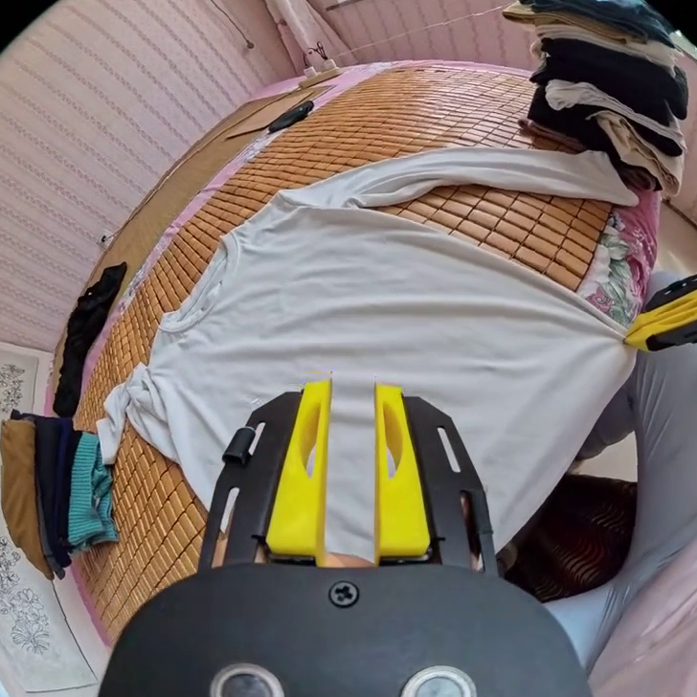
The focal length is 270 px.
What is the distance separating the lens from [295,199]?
0.498 m

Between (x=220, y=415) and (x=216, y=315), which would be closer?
(x=220, y=415)

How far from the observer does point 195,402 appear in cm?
40.8

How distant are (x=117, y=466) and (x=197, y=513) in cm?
34.5

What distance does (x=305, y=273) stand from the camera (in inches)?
16.68

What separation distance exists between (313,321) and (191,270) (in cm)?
42.4

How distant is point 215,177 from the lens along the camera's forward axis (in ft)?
2.698

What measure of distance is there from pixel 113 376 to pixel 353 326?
72.3 cm

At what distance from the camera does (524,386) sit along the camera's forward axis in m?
0.249

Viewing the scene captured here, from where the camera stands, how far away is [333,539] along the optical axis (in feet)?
0.832

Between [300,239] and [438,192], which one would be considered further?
[300,239]

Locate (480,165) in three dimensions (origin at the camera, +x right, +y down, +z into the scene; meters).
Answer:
(0.222, -0.324, 0.378)

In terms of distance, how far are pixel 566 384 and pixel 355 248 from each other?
337mm

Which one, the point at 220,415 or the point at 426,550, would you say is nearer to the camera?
the point at 426,550

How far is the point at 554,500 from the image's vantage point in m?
0.525

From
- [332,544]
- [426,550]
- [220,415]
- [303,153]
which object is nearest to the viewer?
[426,550]

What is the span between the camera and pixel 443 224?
0.363 metres

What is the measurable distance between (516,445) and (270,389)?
0.314 meters

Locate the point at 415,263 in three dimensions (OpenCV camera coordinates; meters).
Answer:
(0.089, -0.115, 0.351)

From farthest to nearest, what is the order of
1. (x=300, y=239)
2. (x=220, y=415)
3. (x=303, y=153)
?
(x=303, y=153)
(x=300, y=239)
(x=220, y=415)

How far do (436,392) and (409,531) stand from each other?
0.237 metres

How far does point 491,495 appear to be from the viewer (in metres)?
0.223

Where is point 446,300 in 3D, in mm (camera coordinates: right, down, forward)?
(119, -61, 317)
